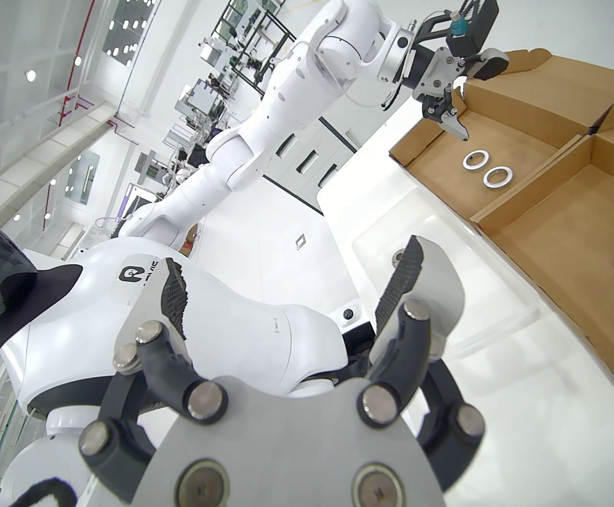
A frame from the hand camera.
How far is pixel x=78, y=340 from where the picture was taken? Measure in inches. 11.4 in
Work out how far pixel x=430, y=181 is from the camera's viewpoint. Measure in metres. 0.561 m
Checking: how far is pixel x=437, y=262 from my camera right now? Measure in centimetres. 8.3 cm
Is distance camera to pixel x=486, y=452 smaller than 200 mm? No
